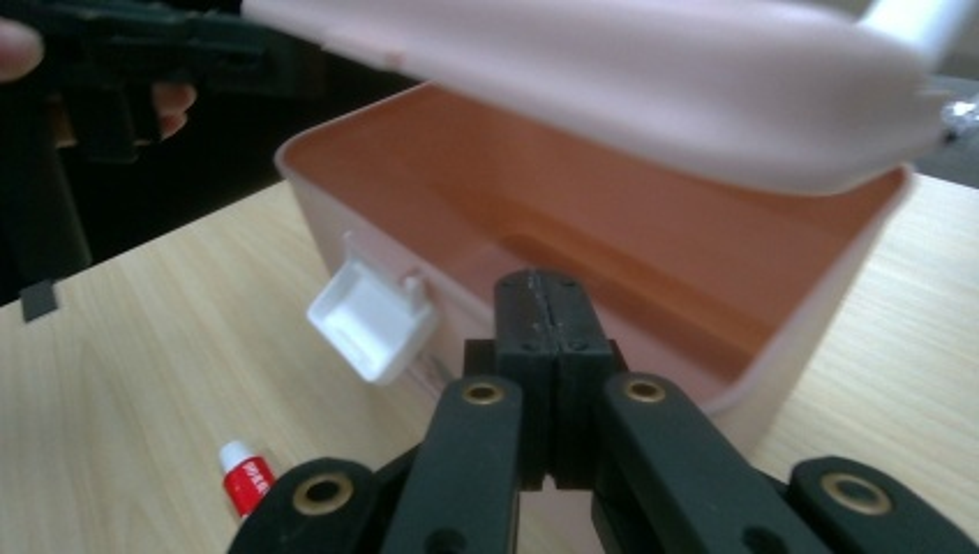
Give a pixel on a white latch, and its distance along the optical axis in cm.
Answer:
column 372, row 317, 16.6 cm
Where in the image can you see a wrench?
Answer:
Not in view
